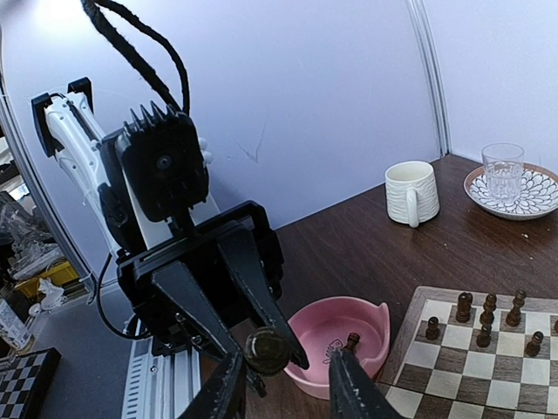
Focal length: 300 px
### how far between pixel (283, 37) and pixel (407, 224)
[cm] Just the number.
46.3

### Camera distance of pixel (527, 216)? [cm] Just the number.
34.9

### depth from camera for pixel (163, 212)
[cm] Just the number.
13.5

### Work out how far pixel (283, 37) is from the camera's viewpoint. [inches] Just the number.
22.4

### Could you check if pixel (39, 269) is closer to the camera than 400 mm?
no

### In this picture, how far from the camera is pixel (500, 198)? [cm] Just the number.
43.5

